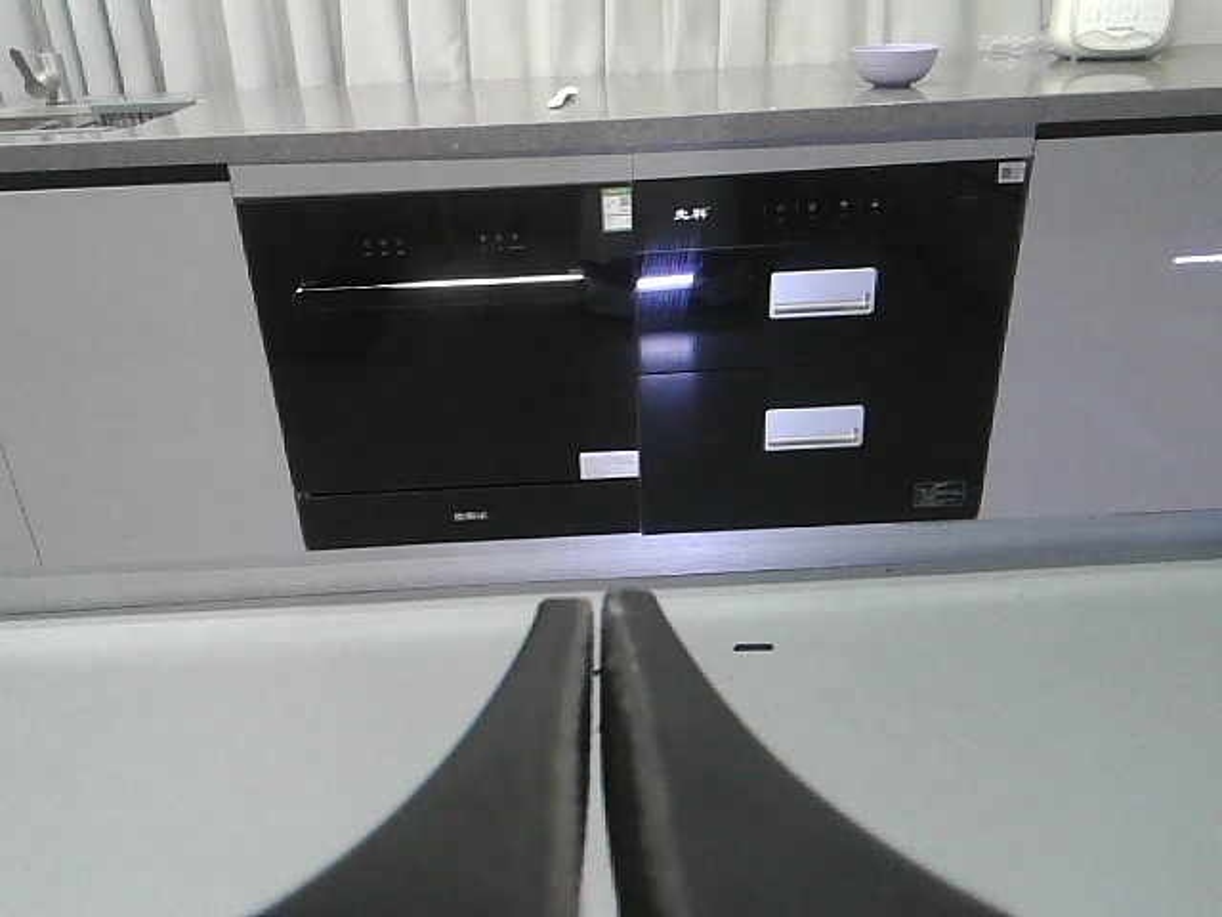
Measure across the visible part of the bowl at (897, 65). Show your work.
Real size: about 11.1 cm
Edges: (854, 65), (930, 65)
Size in the image = 930 - 854 = 76 px
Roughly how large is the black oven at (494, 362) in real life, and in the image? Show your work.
Real size: about 57.1 cm
Edges: (272, 374), (634, 356)
Size in the image = sqrt((634 - 272)^2 + (374 - 356)^2) = 362 px
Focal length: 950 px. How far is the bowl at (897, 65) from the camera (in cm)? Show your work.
Depth = focal length * real size / size in the image = 950 * 11.1 / 76 = 138.8 cm
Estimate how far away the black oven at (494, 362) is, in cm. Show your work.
Depth = focal length * real size / size in the image = 950 * 57.1 / 362 = 149.8 cm
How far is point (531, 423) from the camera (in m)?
1.552
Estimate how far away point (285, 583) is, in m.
1.686
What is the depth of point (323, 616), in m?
1.656
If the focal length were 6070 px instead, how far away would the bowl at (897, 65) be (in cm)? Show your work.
Depth = focal length * real size / size in the image = 6070 * 11.1 / 76 = 886.5 cm
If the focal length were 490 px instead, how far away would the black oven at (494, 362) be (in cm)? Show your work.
Depth = focal length * real size / size in the image = 490 * 57.1 / 362 = 77.3 cm
